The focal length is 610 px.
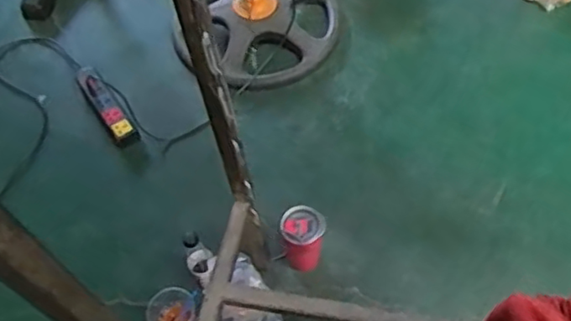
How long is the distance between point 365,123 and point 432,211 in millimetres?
354

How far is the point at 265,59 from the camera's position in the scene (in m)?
1.712

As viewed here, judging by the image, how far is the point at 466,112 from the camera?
1.620 metres

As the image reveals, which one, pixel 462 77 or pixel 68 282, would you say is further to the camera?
pixel 462 77

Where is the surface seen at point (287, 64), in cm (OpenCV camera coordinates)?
(1.0, -26.9, 174.3)

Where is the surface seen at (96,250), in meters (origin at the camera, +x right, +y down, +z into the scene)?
(-0.438, 0.213, 1.501)

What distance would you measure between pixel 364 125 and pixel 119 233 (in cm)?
66.8

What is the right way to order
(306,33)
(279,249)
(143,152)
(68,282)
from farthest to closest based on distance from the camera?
(306,33) > (143,152) > (279,249) > (68,282)

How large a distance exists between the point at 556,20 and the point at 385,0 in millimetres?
542

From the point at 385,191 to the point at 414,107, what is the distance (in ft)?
1.095

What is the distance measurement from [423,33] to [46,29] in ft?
3.579

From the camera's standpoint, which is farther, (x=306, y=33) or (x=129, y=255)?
(x=306, y=33)

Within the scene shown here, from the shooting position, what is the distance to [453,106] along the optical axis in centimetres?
163.7

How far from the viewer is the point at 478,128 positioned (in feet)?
5.207

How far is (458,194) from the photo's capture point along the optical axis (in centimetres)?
150.6

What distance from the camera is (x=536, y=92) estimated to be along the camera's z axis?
165.0cm

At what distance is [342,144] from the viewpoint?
59.53 inches

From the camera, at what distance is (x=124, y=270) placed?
1524 millimetres

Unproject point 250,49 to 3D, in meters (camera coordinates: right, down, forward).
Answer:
(-0.092, -0.307, 1.728)

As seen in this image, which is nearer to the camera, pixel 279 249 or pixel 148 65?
pixel 279 249

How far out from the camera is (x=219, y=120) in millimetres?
1000

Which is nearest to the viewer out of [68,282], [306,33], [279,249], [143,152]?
[68,282]

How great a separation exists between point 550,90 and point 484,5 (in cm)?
42.4
